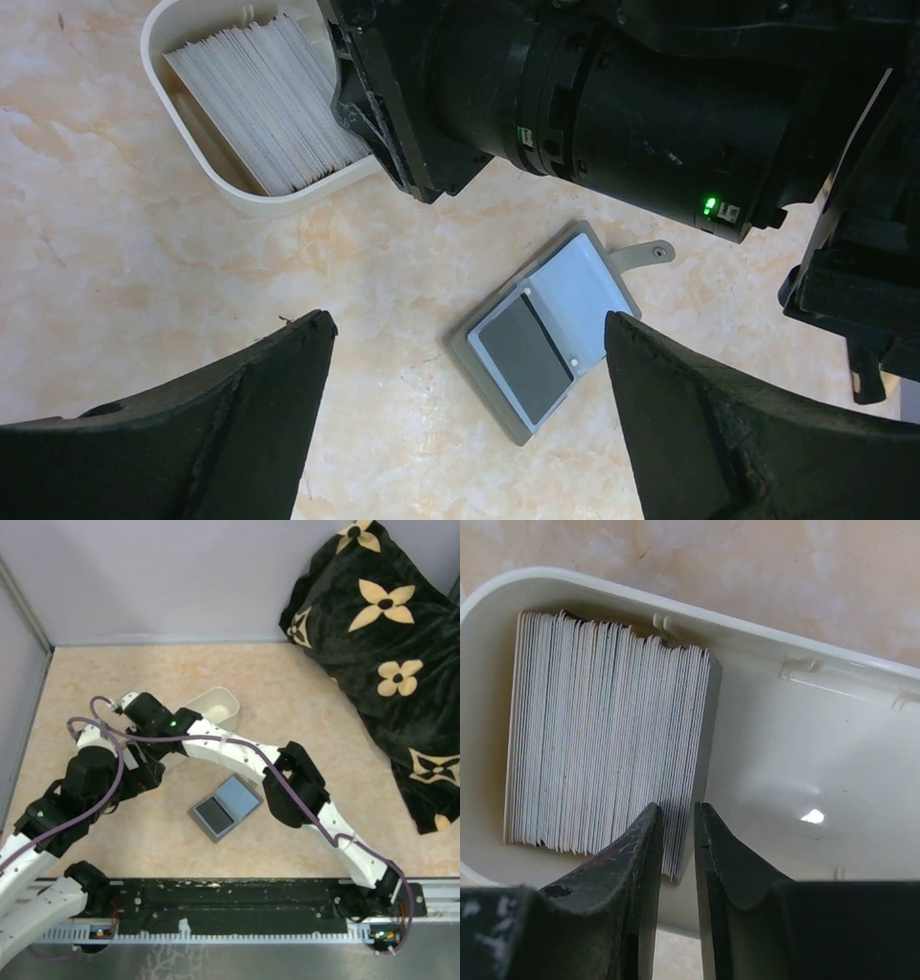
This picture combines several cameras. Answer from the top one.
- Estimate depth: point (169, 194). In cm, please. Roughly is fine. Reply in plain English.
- Depth: 27 centimeters.
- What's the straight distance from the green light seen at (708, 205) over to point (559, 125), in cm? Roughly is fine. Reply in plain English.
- It comes to 4 centimeters.
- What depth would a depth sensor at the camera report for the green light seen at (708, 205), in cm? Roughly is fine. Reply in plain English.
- Around 11 centimeters.
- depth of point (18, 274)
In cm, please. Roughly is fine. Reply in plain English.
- 24 centimeters or so.
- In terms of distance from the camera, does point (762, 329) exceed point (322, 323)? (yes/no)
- Yes.
